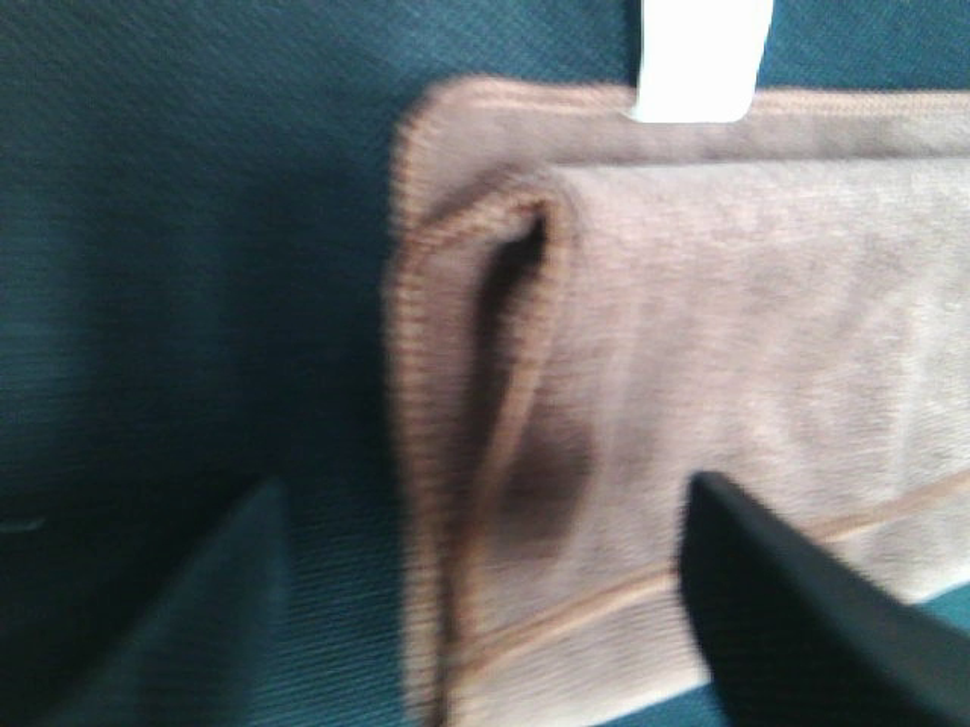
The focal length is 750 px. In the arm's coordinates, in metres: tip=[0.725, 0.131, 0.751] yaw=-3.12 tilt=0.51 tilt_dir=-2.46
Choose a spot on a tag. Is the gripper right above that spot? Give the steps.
Tag: at (697, 61)
Going straight down, the gripper lands at: (439, 497)
Offset right in the image ≈ 0.059 m
Offset up in the image ≈ 0.088 m
Image right, in the arm's axes = (cos(yaw), sin(yaw)) = (cos(-3.12), sin(-3.12)) = (-1.000, -0.022)
Image up, in the arm's axes = (-sin(yaw), cos(yaw)) = (0.022, -1.000)
Move = offset right × image right + offset up × image up = 0.059 × (-1.000, -0.022) + 0.088 × (0.022, -1.000) = (-0.057, -0.089) m
Goal = tip + move = (0.725, 0.131) + (-0.057, -0.089) = (0.668, 0.042) m
Length of the move = √((-0.057)² + (-0.089)²) = 0.106 m
Lined up (within 0.02 m)? 0.106 ≥ 0.02, so no
